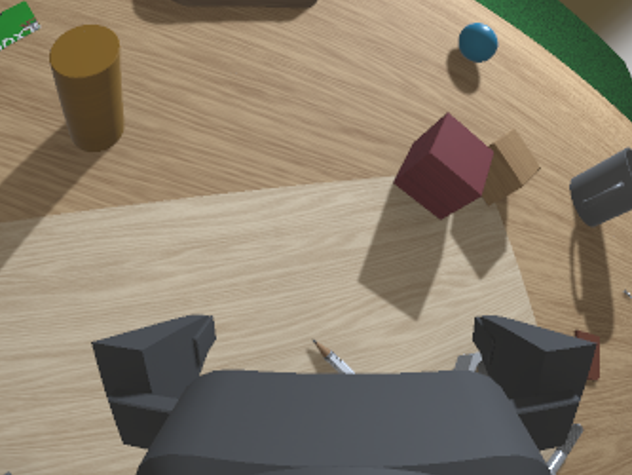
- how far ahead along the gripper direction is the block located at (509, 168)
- Roughly 24.5 cm.
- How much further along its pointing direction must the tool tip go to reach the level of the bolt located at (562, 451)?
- I'd say 13.9 cm.
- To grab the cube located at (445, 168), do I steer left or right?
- Going by the photo, right.
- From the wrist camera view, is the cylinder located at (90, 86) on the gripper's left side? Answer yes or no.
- yes
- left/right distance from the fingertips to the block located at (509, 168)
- Around 16.5 cm right.
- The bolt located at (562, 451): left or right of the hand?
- Right!
